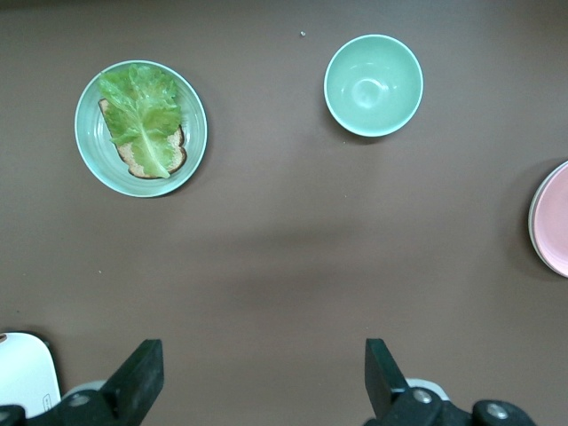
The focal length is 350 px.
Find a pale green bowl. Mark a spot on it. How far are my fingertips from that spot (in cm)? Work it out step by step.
Where the fingertips would meet: at (265, 346), depth: about 16.4 cm
Pale green bowl: at (374, 82), depth: about 49.7 cm
Forward = object depth - fingertip depth = 49.7 - 16.4 = 33.3 cm
Right of the fingertips: about 13.7 cm
Down from the fingertips: about -25.8 cm
Distance = sqrt(forward^2 + right^2 + down^2) = sqrt(33.3^2 + 13.7^2 + (-25.8)^2) = 44.3 cm
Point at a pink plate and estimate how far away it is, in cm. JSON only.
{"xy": [548, 209], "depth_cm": 52.5}
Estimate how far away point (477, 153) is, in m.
0.525
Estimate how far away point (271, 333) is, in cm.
56.8
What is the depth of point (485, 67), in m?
0.509
